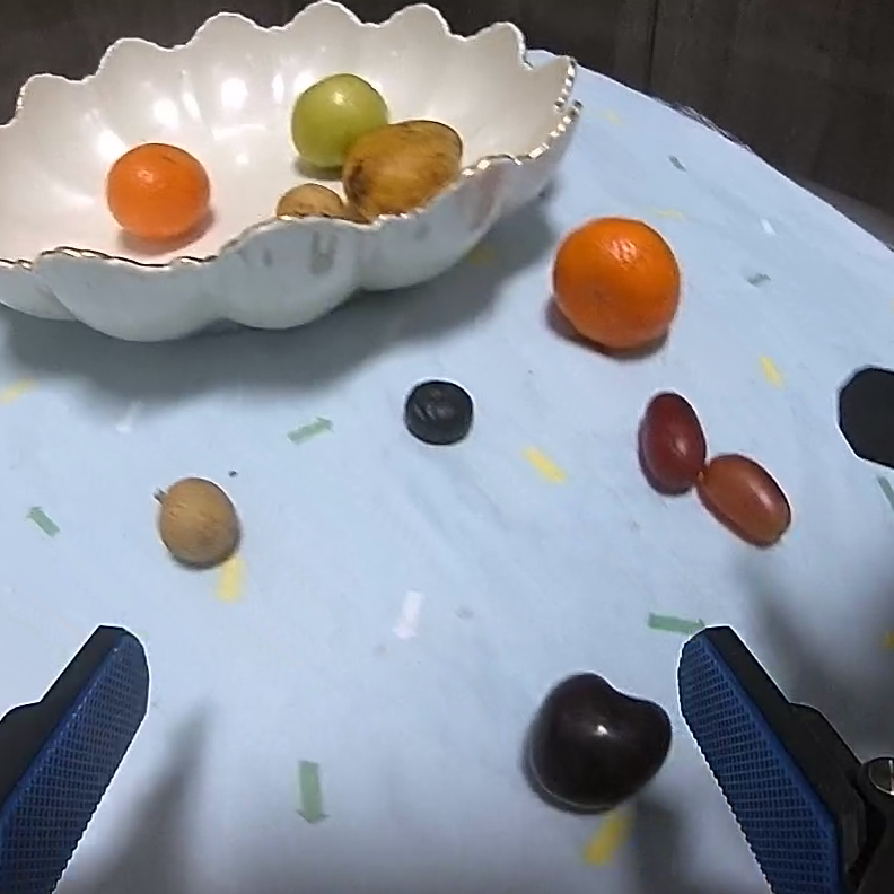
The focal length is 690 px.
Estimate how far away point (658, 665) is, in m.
0.154
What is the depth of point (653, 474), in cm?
19.0
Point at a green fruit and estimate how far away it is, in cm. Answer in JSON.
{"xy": [339, 119], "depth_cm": 29.1}
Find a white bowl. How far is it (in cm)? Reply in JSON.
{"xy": [194, 299], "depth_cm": 19.3}
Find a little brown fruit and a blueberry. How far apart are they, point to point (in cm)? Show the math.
Little brown fruit: pixel (199, 522), depth: about 17.2 cm
Blueberry: pixel (439, 410), depth: about 20.6 cm
Offset in the image plane: about 7.0 cm
Depth offset = 20.6 - 17.2 = 3.4 cm
Distance = sqrt(offset in the image plane^2 + depth offset^2) = sqrt(7.0^2 + 3.4^2) = 7.8 cm
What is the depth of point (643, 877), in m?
0.119
